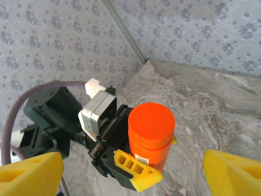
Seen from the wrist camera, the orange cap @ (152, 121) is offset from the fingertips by 2.1 centimetres to the right.
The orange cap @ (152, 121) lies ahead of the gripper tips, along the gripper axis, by 6.8 centimetres.
